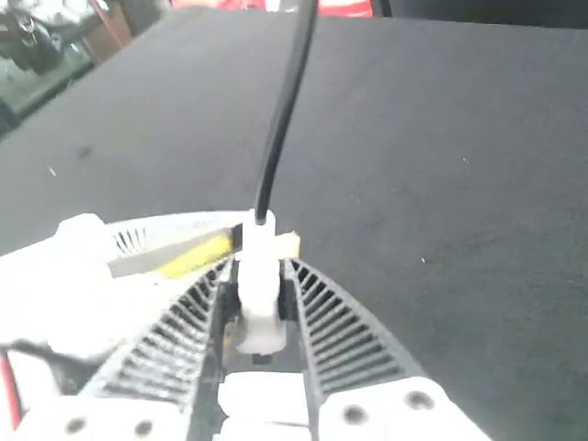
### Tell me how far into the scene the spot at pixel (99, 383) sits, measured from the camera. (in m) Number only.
0.082

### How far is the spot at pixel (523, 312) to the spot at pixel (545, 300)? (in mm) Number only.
14

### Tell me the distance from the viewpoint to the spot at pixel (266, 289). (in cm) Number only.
12.0

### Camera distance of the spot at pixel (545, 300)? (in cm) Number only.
22.3

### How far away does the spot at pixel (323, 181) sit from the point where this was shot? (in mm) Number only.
332

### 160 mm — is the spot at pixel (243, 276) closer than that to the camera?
yes

